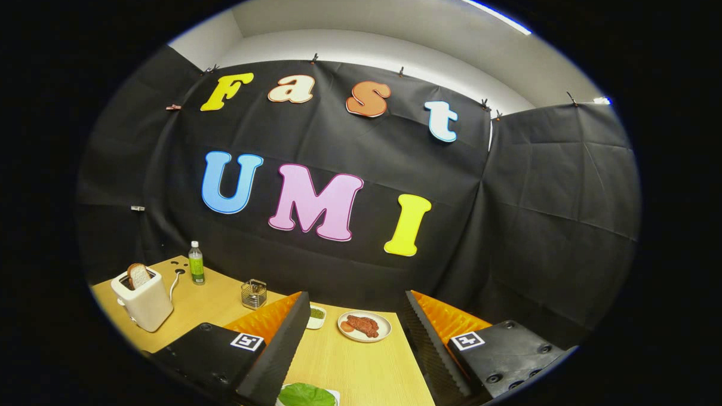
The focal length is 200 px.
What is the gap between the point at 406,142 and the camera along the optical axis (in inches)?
31.45

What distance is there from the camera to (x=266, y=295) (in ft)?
2.021

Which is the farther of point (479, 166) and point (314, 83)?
point (479, 166)

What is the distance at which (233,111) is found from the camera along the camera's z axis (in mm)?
711

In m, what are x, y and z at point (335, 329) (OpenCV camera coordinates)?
(-0.088, 0.492, 0.528)

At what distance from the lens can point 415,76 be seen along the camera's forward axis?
2.655ft

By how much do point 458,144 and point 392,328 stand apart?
0.959 m

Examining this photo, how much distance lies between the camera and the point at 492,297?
617mm

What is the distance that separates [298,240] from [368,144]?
0.537 m

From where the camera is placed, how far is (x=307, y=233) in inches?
29.96

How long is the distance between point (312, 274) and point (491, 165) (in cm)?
104.4

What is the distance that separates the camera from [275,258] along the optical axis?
2.453ft

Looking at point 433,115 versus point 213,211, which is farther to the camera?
point 433,115

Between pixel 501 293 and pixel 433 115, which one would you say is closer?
pixel 501 293

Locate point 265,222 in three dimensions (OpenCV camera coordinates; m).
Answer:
(-0.397, 0.087, 0.742)

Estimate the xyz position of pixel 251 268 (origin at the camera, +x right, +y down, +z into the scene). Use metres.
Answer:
(-0.496, 0.329, 0.735)

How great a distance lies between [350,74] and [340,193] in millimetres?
688

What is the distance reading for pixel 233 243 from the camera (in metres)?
0.725

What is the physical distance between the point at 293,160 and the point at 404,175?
46.2 cm

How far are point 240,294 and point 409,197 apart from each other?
847mm

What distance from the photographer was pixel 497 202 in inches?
29.53
